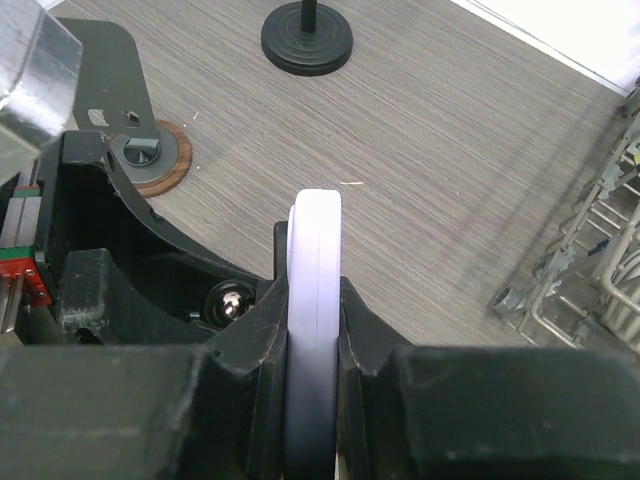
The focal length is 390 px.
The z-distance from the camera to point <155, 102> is 425 mm.
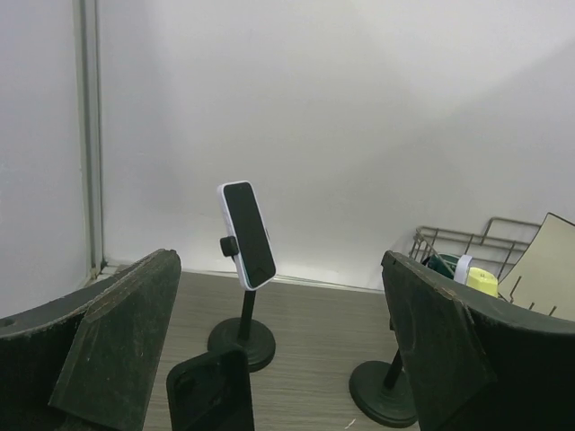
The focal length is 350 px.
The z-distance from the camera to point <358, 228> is 786 mm.
